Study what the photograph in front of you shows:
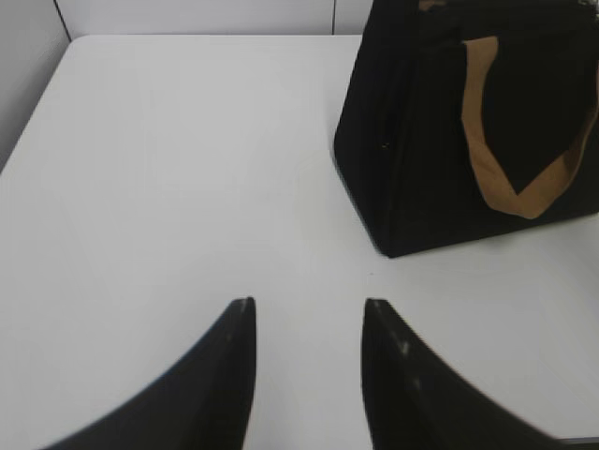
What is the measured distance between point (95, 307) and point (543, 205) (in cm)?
36.8

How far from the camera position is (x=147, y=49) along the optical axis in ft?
2.005

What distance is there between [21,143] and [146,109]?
5.04 inches

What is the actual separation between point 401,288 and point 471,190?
3.77 inches

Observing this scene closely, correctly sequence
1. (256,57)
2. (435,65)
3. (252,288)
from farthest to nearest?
(256,57), (252,288), (435,65)

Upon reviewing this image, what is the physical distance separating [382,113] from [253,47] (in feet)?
1.129

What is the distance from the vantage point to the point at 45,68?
0.566 metres

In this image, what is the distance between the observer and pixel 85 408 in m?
0.299

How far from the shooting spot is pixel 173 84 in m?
0.556

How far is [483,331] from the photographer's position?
13.78 inches

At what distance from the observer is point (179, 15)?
2.085 feet

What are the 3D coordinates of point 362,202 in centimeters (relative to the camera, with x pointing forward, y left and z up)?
(41.5, -5.4, 0.8)

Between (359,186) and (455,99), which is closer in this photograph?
(455,99)

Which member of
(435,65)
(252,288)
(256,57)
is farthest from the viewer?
(256,57)

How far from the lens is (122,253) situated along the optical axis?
0.380m

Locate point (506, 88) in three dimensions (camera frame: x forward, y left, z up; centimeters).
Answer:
(32.0, -14.1, 8.5)

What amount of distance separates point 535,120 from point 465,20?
0.094 meters

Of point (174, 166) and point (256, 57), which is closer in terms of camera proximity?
point (174, 166)

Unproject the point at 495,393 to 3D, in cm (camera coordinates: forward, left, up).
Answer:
(32.1, -13.4, -12.5)

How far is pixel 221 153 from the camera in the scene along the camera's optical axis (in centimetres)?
47.3

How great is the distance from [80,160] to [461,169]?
35.6 cm

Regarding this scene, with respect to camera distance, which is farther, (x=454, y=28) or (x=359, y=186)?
(x=359, y=186)

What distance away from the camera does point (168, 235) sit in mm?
395
